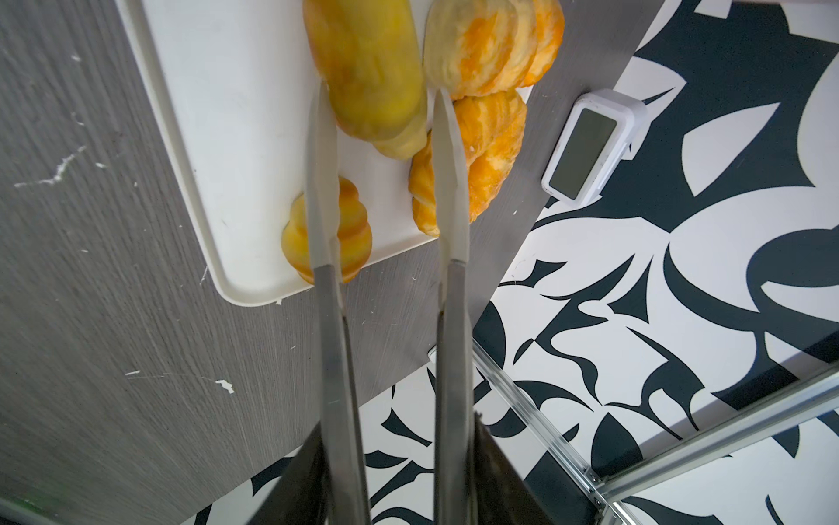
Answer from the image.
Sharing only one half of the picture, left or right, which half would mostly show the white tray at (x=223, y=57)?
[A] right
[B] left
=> B
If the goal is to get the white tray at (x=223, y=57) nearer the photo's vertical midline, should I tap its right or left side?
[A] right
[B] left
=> B
